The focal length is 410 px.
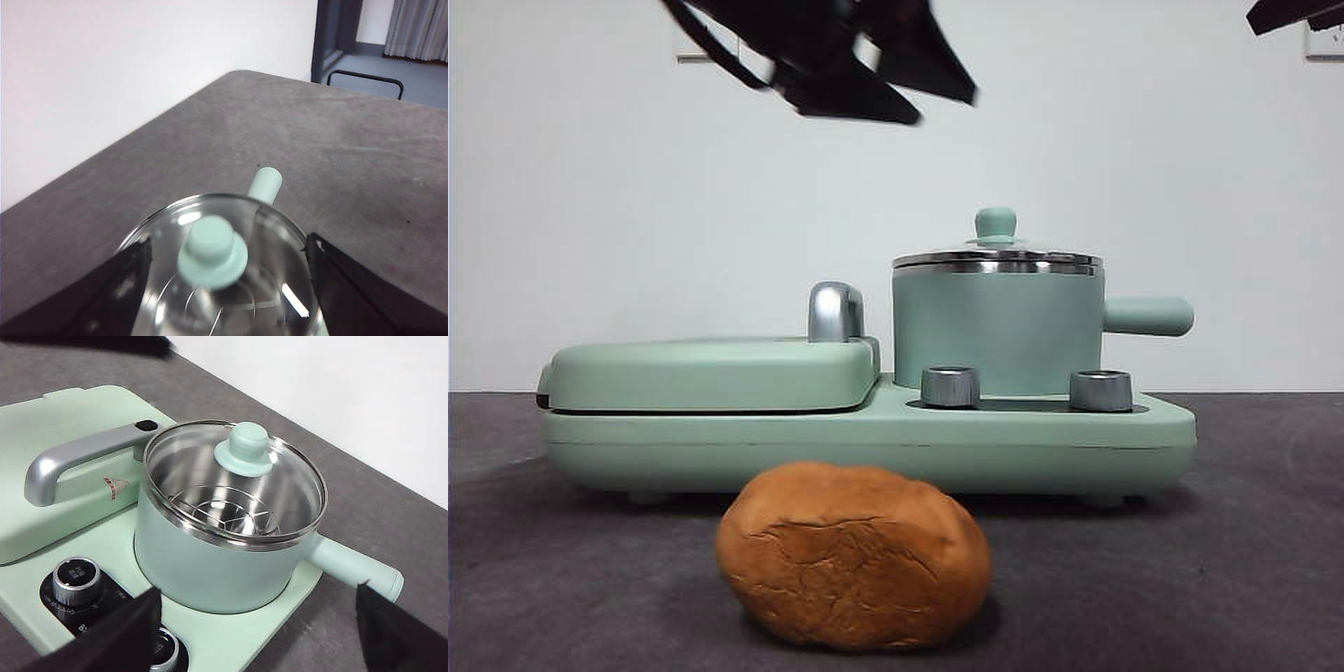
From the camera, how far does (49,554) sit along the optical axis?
35.3 centimetres

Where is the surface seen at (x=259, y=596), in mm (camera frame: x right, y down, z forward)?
(30, 77, 342)

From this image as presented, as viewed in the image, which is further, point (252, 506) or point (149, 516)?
point (252, 506)

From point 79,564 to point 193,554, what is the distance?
90mm

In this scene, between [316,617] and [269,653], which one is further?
[316,617]

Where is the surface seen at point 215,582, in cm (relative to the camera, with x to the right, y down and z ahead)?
(-0.6, 5.9, 31.7)

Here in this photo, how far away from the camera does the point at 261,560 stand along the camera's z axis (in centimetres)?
30.4

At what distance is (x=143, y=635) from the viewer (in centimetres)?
10.8

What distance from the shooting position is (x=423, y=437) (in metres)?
0.634

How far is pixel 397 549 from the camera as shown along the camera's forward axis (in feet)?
1.801

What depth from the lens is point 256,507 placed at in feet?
1.325

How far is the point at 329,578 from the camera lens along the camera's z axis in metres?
0.480

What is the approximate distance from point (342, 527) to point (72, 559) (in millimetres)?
362

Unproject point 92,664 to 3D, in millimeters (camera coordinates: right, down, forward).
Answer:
(-26, 31, 84)

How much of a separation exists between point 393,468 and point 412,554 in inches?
7.47

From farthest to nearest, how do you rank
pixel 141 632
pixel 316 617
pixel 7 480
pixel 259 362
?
pixel 259 362 → pixel 316 617 → pixel 7 480 → pixel 141 632

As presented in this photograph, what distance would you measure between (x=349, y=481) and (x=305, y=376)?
0.208 meters

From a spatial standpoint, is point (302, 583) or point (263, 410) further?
point (263, 410)

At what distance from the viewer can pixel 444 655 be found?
0.079m

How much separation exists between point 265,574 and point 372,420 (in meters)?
0.459

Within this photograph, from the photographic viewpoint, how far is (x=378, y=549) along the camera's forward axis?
0.539 meters

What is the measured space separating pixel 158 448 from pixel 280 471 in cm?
11.6

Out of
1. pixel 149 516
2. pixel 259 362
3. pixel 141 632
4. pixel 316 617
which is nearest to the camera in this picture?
pixel 141 632
